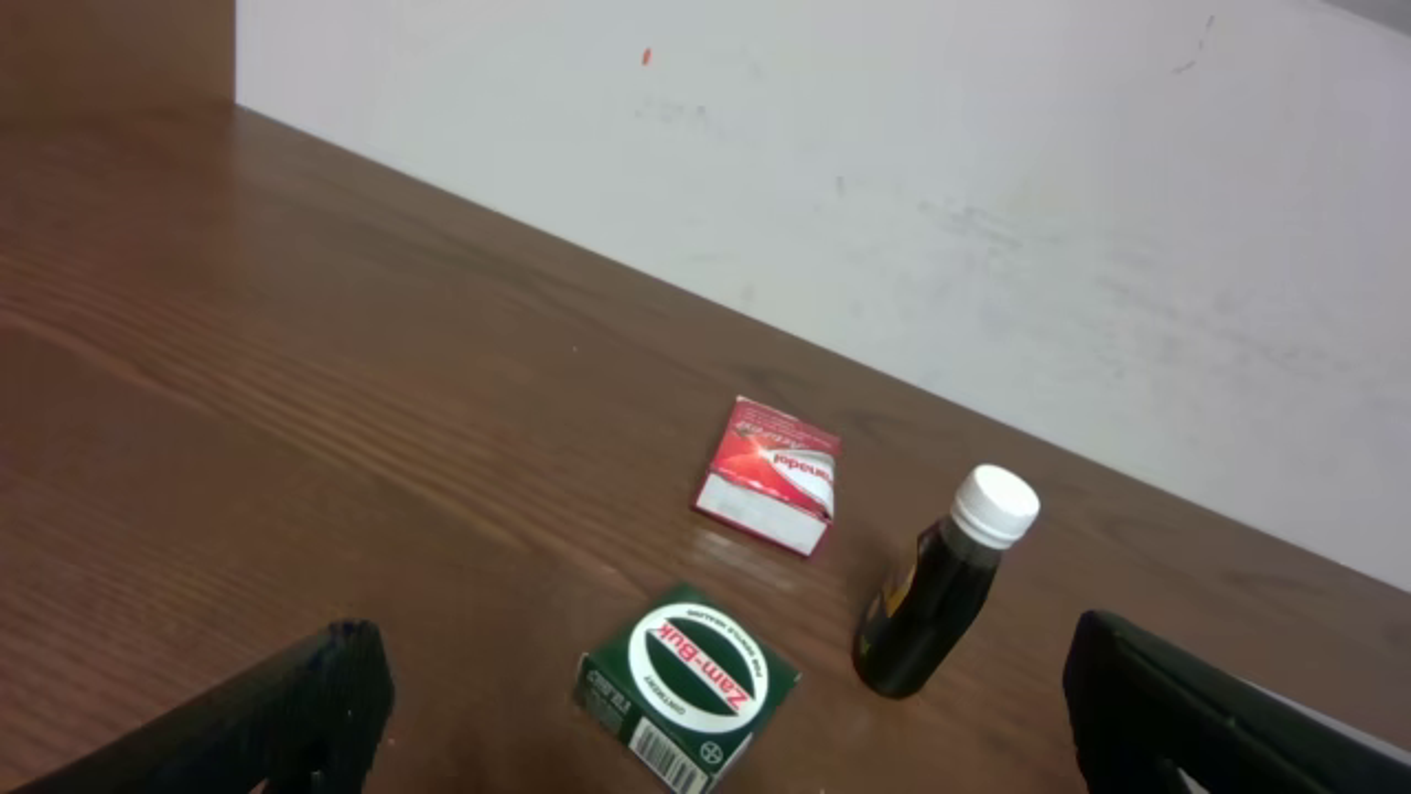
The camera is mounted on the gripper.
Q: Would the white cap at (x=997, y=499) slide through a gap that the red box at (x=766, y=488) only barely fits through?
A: yes
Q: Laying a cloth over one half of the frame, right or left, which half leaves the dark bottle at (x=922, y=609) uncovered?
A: left
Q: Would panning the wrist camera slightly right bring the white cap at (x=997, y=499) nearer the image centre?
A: yes
